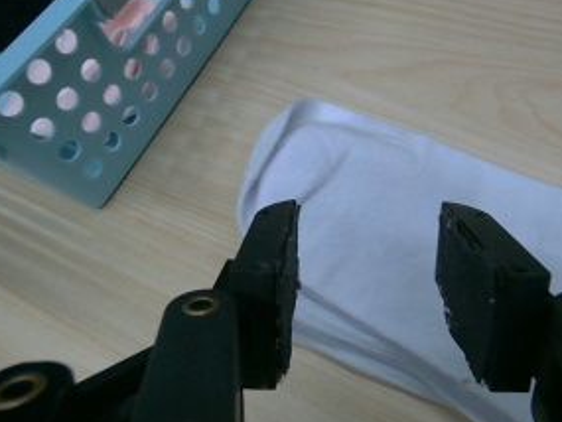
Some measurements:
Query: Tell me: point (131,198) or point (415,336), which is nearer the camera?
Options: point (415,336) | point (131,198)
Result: point (415,336)
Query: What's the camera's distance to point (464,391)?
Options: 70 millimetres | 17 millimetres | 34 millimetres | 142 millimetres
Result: 142 millimetres
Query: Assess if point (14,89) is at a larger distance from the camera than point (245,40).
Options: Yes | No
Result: No
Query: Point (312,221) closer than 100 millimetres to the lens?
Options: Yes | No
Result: No
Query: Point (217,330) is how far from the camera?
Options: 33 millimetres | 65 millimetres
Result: 65 millimetres
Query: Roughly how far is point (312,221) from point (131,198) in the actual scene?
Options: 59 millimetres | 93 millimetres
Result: 93 millimetres
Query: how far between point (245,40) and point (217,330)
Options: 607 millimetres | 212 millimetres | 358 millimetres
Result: 212 millimetres
